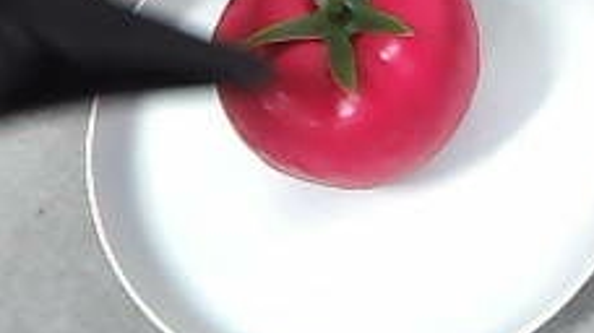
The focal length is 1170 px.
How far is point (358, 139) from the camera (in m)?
0.339
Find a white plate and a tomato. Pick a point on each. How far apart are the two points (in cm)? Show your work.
White plate: at (308, 287), depth ≈ 37.7 cm
Tomato: at (360, 22), depth ≈ 33.6 cm
Difference in the image plane ≈ 8.2 cm
Depth difference = 37.7 - 33.6 = 4.1 cm
Distance = √(difference in the image plane² + depth difference²) = √(8.2² + 4.1²) = 9.2 cm
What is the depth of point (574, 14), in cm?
38.2
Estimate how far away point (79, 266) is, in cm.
40.9
